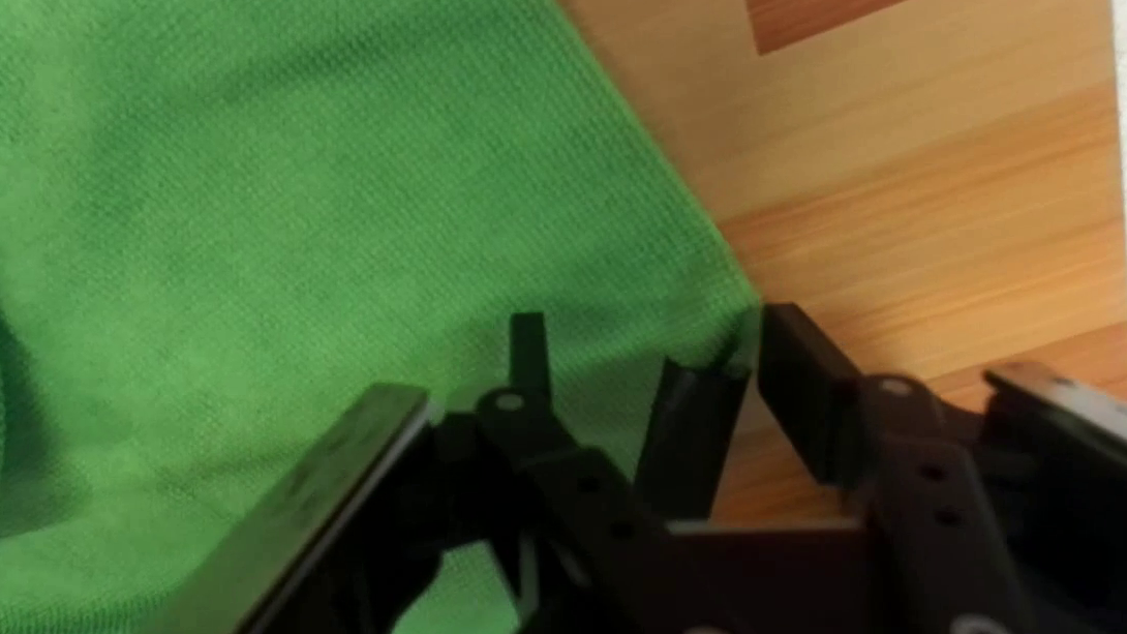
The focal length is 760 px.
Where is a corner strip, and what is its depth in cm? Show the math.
Location: (690, 435)
Edges: (647, 428), (728, 451)
Apparent size = sqrt((728 - 647)^2 + (451 - 428)^2) = 84 px
Physical size ≈ 2.0 cm
Depth = focal length * physical size / apparent size = 760 * 2.0 / 84 = 18.1 cm
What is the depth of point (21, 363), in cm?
18.5
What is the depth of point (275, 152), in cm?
16.3
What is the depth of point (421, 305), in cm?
17.8
